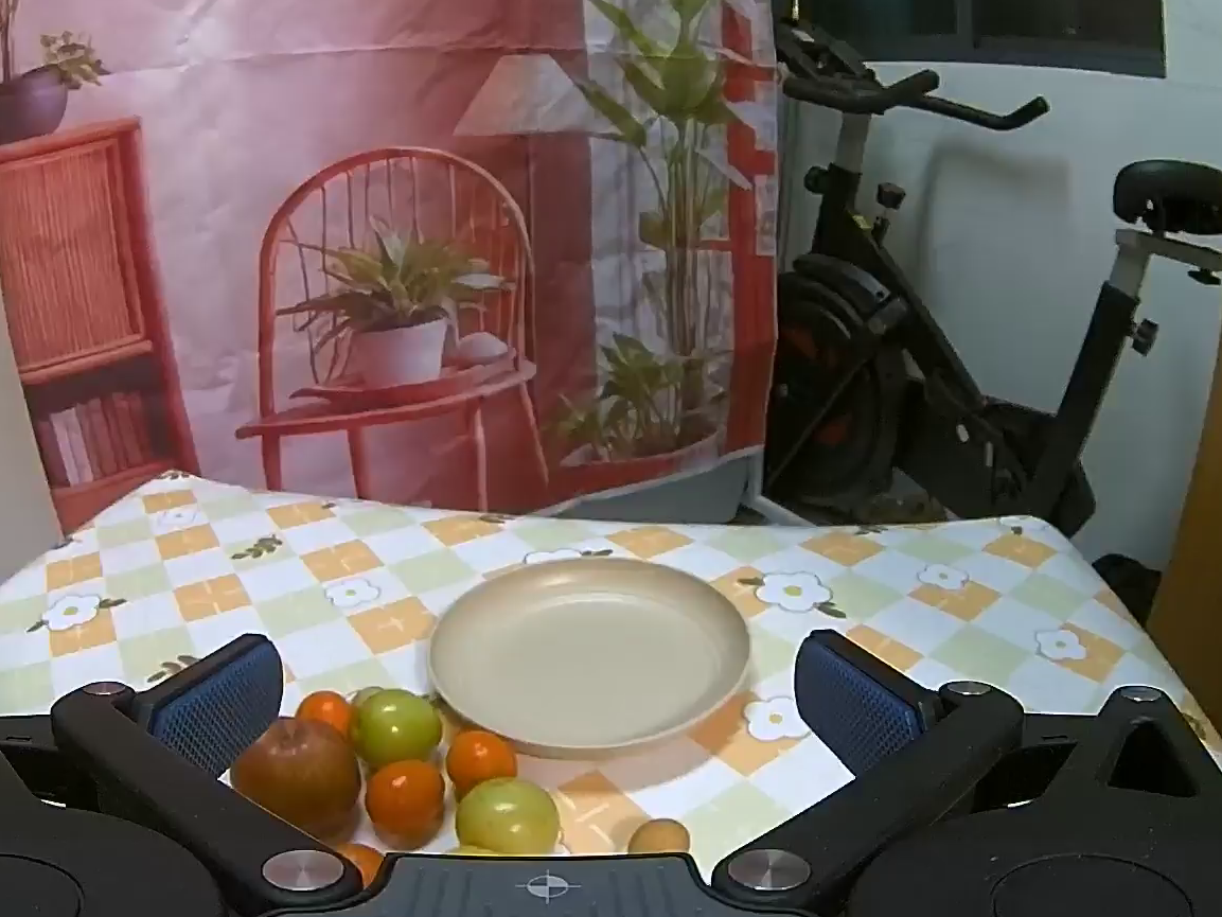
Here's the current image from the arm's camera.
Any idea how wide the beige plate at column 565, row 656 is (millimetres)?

196 mm

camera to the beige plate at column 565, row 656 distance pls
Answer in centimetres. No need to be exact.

49 cm

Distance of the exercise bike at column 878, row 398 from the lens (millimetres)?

1374 mm

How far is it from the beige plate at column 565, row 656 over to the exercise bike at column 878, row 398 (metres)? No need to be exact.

1.09 m

